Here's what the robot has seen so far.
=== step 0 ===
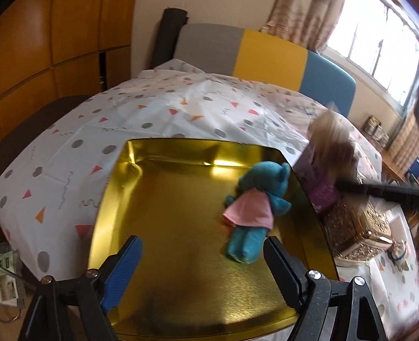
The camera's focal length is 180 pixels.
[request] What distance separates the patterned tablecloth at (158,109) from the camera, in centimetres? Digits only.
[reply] 45.6
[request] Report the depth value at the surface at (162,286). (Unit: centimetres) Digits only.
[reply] 16.1
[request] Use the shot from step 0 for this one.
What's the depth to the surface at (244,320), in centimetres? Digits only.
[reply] 14.2
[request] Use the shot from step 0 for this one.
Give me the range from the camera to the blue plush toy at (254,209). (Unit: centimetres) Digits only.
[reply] 22.3
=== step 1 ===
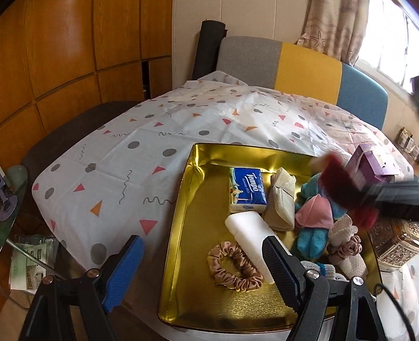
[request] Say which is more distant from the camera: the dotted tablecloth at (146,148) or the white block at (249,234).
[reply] dotted tablecloth
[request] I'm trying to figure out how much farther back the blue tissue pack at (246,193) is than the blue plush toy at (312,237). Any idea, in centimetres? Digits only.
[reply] 5.5
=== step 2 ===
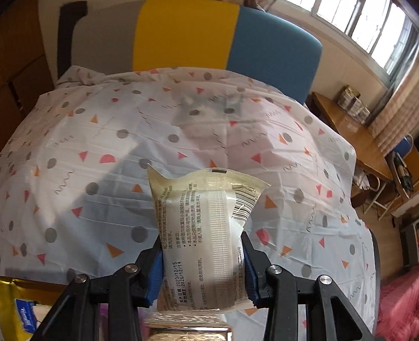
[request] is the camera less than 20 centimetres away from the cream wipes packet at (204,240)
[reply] Yes
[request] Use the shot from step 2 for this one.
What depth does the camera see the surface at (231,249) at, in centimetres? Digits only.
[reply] 9.3
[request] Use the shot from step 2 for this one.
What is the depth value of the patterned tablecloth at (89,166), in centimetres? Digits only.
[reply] 32.6
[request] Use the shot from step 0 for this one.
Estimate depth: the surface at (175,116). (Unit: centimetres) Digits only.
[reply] 44.0
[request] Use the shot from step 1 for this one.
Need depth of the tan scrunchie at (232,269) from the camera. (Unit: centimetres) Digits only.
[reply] 18.8
